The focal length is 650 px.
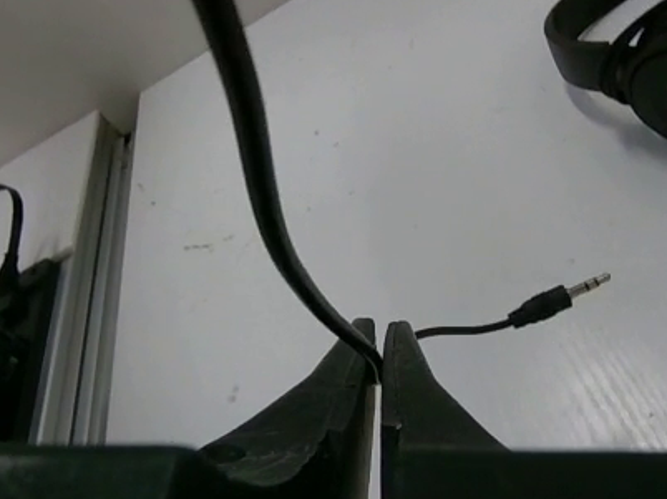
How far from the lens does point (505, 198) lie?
0.320m

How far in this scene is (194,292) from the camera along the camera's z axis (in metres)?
0.406

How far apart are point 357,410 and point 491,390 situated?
180 millimetres

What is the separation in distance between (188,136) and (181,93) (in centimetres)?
7.6

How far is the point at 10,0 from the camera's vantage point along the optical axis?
57.1 centimetres

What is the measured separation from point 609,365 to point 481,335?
57 millimetres

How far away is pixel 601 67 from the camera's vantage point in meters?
0.278

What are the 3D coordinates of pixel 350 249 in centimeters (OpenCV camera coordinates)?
(1.0, 0.0, 35.6)

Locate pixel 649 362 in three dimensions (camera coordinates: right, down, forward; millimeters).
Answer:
(119, 43, 233)

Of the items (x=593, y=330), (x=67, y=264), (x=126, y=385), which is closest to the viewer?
(x=593, y=330)

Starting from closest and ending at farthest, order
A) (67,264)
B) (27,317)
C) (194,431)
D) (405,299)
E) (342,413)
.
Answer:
(342,413) → (405,299) → (194,431) → (27,317) → (67,264)

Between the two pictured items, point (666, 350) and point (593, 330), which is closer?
point (666, 350)

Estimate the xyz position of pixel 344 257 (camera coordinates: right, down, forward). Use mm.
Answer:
(6, 5, 355)

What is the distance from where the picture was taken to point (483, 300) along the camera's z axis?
0.290 metres

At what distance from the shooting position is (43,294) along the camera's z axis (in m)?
0.477

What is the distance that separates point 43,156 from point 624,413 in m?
0.574

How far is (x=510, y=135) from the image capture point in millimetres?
346

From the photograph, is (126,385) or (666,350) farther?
(126,385)

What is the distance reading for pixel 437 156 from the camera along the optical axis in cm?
36.6

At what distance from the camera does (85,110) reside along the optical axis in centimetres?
64.5

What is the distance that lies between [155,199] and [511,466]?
1.605 feet

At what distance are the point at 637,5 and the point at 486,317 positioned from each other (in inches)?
8.32

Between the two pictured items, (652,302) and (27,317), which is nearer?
(652,302)
